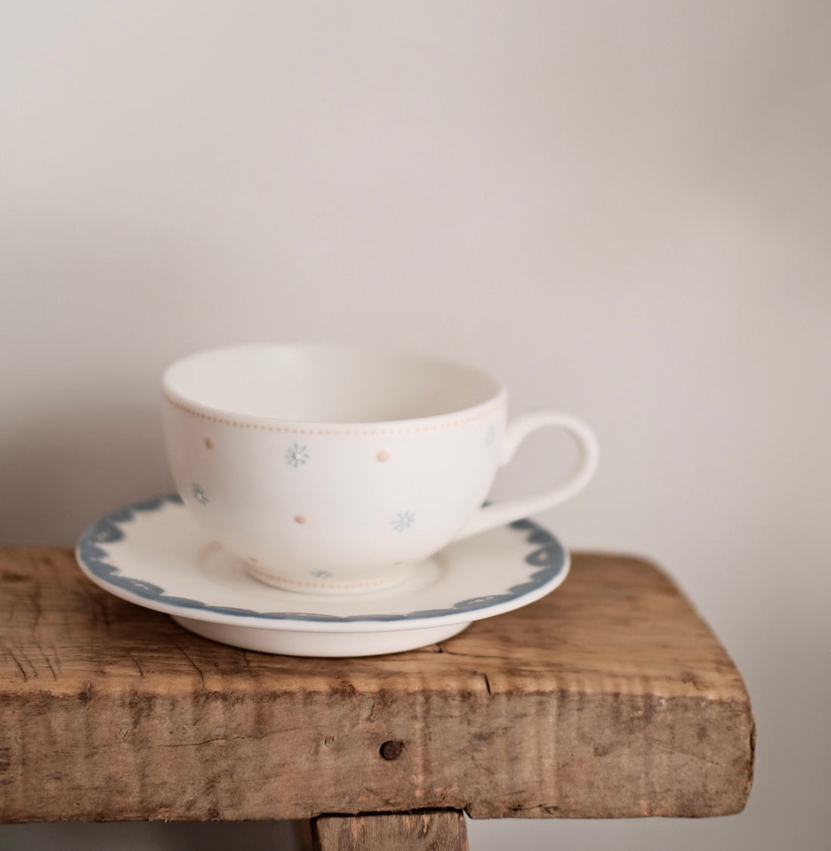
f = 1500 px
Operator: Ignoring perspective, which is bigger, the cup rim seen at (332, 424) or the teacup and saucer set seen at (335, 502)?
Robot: the teacup and saucer set
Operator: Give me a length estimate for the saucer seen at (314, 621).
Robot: 15.1cm
